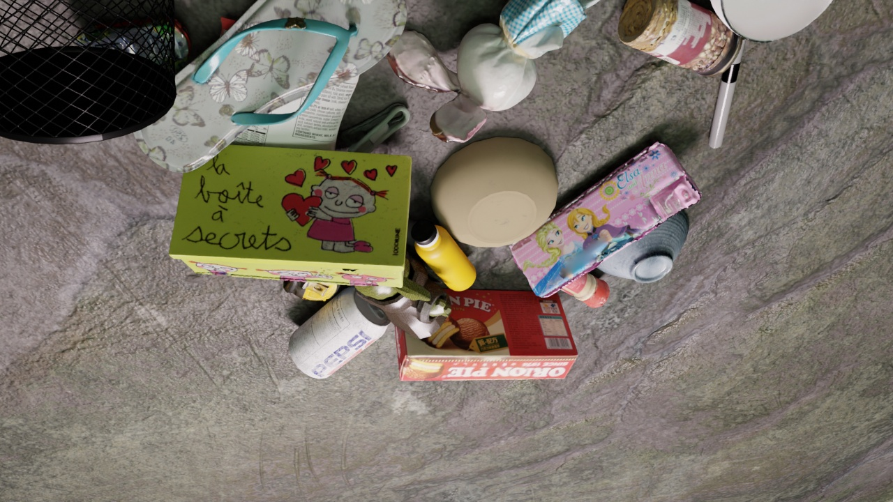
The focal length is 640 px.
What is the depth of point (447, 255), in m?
0.75
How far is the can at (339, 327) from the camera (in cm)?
85.1
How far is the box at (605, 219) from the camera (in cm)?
76.8
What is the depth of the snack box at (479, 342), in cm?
87.2
